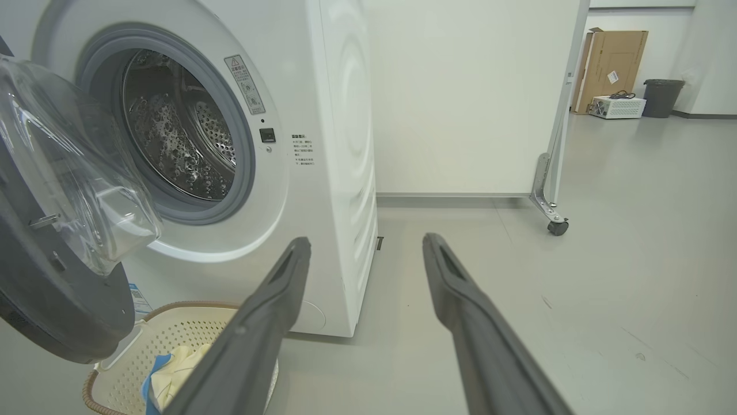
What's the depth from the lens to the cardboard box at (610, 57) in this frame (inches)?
Around 89.9 in.
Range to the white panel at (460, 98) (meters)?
It's 0.954 m away.
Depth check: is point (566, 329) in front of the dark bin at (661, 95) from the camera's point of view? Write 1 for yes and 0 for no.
1
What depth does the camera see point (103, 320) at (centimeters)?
Looks like 27.8 cm.
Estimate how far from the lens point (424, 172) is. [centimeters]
I'd say 109.0 cm.
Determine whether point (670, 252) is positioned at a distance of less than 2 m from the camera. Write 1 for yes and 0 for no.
1
